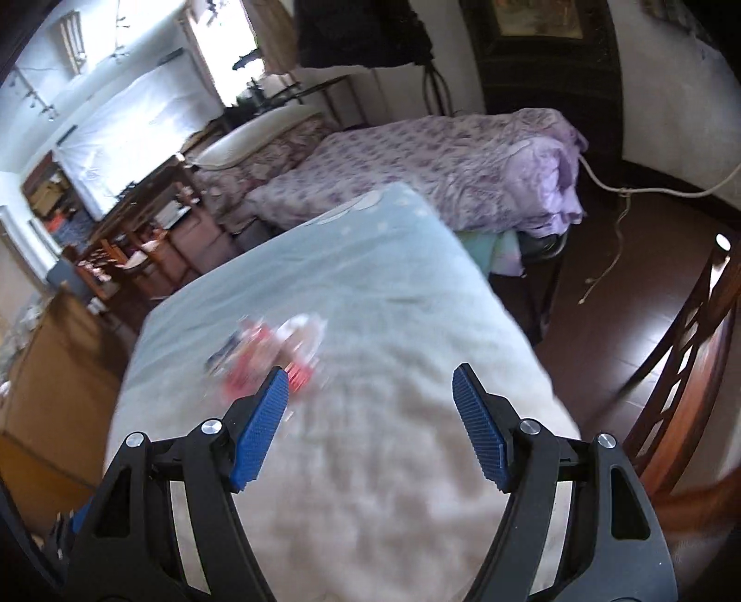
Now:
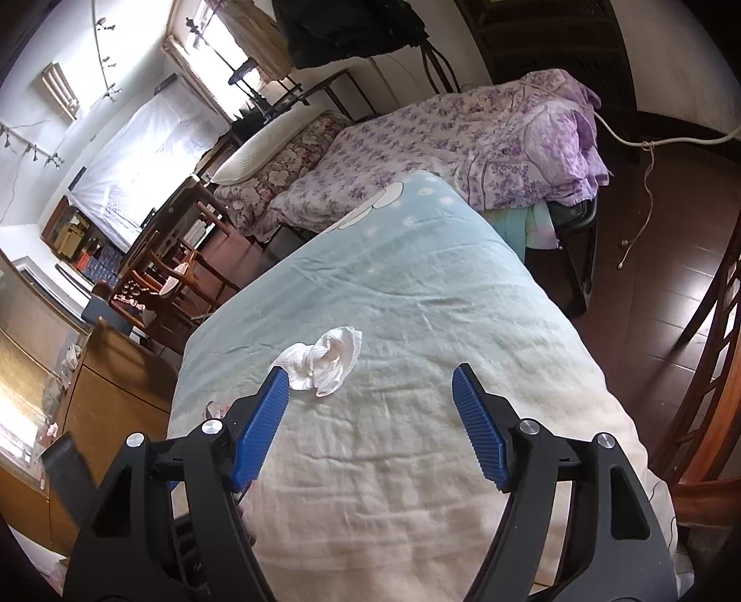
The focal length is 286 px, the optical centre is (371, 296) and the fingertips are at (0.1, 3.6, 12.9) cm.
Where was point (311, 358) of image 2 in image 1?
[275, 340]
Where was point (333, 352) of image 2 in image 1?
[297, 336]
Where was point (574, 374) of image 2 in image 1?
[521, 378]
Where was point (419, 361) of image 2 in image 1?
[376, 353]
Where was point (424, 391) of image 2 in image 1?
[380, 381]
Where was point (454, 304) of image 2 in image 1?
[416, 304]
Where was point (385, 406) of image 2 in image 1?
[341, 393]
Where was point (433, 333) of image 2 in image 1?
[393, 328]
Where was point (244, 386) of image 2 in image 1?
[201, 362]
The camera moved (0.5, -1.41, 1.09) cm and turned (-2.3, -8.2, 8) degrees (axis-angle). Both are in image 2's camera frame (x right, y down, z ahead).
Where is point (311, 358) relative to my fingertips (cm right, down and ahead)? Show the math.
Match in image 1: (275, 340)
Lens distortion: small
Corrected for the turn = (275, 340) rotated by (2.3, 8.2, -8) degrees = (325, 337)
Parallax in y = 337 - 358 = -21 px
Pixels from centre = 337 - 296 = 41 px
Depth = (focal length · move down - pixels from centre · move ahead) / parallax = (286 · (-1.41) - 41 · 1.09) / (-21) = (-403.26 - 44.69) / (-21) = -447.95 / (-21) = 21.3 cm
Right of the camera ≈ -4.6 cm
Down from the camera ≈ 4.7 cm
From the fingertips = (right, down, depth) - fingertips = (-4.6, 4.7, 21.3) - (0.1, 3.6, 12.9) = (-4.7, 1.1, 8.4) cm
Between the fingers? no
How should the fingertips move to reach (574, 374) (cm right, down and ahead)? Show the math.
Match in image 1: (521, 378)
Lens distortion: too large to triangulate
Depth ≈ 12.3 cm
Right of the camera ≈ 11.1 cm
Down from the camera ≈ 4.3 cm
From the fingertips = (right, down, depth) - fingertips = (11.1, 4.3, 12.3) - (0.1, 3.6, 12.9) = (11.0, 0.7, -0.6) cm
Between the fingers? no
